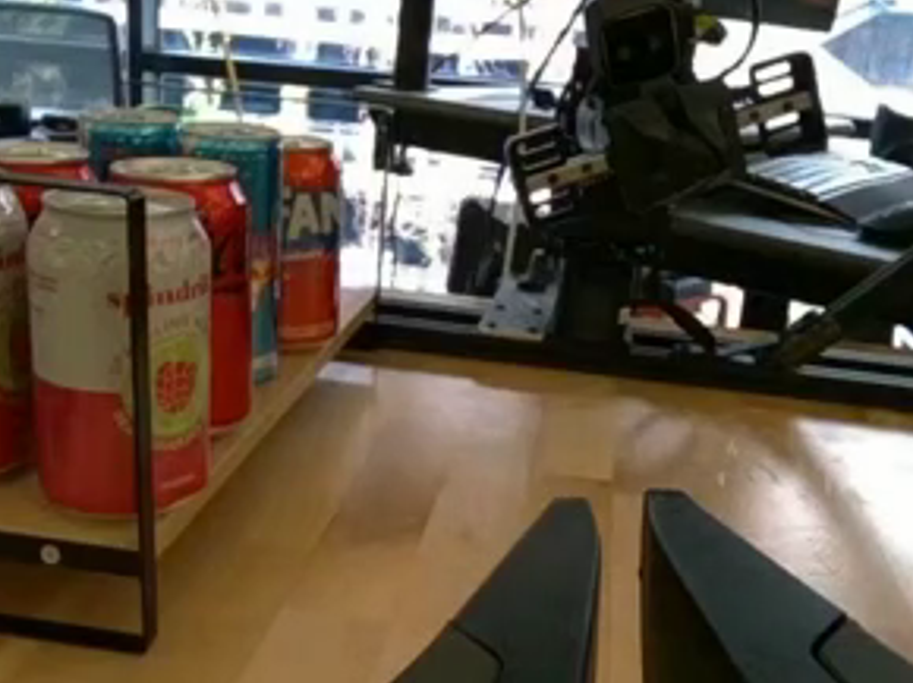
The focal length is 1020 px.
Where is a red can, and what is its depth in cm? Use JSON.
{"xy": [313, 177], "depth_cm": 57.6}
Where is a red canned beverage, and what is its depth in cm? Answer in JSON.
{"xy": [215, 187], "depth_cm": 42.4}
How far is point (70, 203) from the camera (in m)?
0.35
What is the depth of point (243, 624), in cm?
41.9
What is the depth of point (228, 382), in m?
0.47
